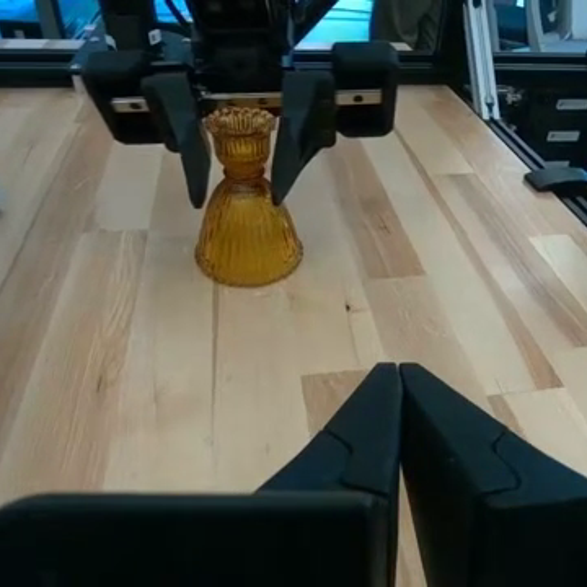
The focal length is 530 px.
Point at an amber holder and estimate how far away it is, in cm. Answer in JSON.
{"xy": [248, 245], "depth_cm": 32.9}
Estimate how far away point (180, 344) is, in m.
0.301
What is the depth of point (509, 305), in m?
0.346
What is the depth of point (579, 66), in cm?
71.7
